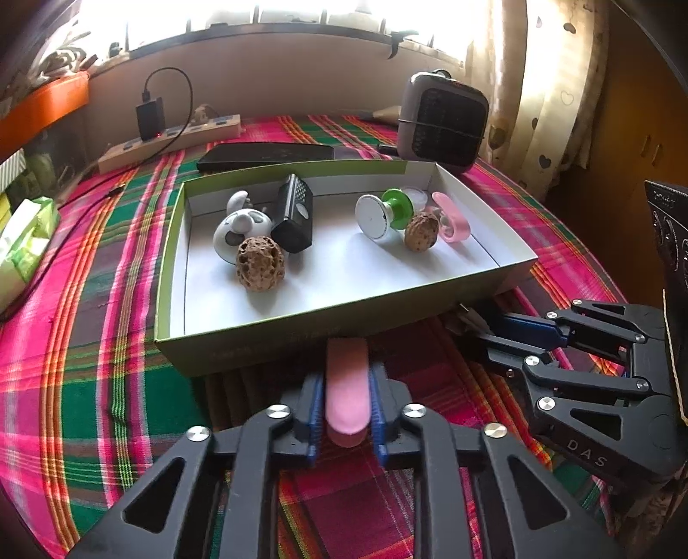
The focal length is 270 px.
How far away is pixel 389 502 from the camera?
8.8 centimetres

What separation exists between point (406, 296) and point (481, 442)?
7.3 centimetres

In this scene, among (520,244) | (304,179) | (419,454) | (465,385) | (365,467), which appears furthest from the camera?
(304,179)

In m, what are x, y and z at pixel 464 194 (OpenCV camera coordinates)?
(0.112, -0.091, 0.216)

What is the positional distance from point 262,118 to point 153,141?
0.751ft

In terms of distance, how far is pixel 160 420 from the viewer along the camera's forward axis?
0.314ft

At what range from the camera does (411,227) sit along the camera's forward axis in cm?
17.6

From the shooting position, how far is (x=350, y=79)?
441 mm

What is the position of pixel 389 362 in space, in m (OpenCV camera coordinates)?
(0.024, 0.037, 0.135)

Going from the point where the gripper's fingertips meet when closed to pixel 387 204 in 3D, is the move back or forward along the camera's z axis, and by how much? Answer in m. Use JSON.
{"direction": "forward", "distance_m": 0.054}

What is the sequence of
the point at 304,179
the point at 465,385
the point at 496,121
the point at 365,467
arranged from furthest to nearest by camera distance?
the point at 496,121, the point at 304,179, the point at 465,385, the point at 365,467

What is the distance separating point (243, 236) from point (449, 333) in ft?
0.459

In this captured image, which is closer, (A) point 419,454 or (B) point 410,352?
(A) point 419,454

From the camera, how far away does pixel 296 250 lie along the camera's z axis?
172mm

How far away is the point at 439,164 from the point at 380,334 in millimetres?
273

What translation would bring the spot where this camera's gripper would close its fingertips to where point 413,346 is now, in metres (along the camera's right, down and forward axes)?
(0.039, -0.005, 0.012)

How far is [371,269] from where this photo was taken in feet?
0.574

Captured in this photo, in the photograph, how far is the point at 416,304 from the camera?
0.131 meters

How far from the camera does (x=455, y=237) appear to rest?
19.7 centimetres

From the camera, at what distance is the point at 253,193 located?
198mm

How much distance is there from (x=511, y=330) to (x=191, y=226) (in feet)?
0.786

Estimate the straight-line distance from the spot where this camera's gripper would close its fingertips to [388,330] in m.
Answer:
0.033

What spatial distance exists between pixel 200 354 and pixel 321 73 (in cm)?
57.8

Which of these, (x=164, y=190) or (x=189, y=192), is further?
(x=164, y=190)

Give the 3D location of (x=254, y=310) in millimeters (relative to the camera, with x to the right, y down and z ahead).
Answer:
(-50, 10, 142)

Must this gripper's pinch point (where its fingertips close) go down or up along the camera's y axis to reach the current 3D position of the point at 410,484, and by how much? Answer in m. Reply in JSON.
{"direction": "down", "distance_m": 0.052}

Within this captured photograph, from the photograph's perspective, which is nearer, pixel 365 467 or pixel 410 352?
pixel 365 467
